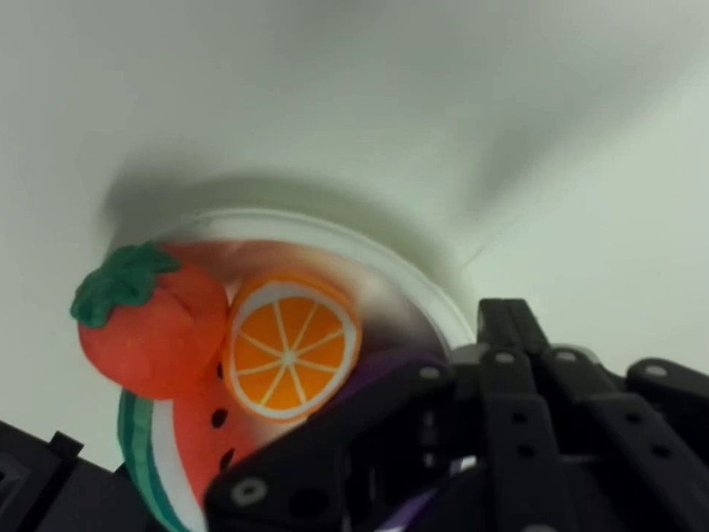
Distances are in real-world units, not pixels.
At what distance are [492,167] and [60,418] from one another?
290mm

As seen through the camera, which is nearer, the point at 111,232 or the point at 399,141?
the point at 399,141

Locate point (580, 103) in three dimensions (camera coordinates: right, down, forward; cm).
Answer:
(7.6, -5.5, 17.6)

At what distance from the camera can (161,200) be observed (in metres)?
0.22

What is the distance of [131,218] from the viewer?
0.762ft

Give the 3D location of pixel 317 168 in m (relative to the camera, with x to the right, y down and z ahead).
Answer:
(-0.014, -0.037, 0.206)

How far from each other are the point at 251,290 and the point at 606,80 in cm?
14.6

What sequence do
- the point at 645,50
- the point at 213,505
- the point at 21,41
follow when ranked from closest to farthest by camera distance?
the point at 213,505 < the point at 645,50 < the point at 21,41

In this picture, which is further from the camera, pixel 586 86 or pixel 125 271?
pixel 125 271

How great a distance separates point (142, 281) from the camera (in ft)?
0.64

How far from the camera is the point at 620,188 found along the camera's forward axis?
19.2 cm

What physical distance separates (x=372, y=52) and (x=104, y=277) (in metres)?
0.12

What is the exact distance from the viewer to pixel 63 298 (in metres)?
0.27

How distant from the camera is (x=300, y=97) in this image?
189 mm

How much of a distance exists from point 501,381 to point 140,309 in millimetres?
132

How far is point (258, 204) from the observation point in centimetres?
21.9

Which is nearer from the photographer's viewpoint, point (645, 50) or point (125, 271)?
point (645, 50)

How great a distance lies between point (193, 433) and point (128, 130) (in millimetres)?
124

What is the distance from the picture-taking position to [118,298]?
0.636ft

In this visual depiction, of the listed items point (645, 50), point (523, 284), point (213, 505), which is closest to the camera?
point (213, 505)

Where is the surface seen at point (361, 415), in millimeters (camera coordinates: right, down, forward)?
(2, 29, 106)

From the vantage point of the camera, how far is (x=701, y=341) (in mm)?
231

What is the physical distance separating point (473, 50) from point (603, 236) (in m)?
0.09
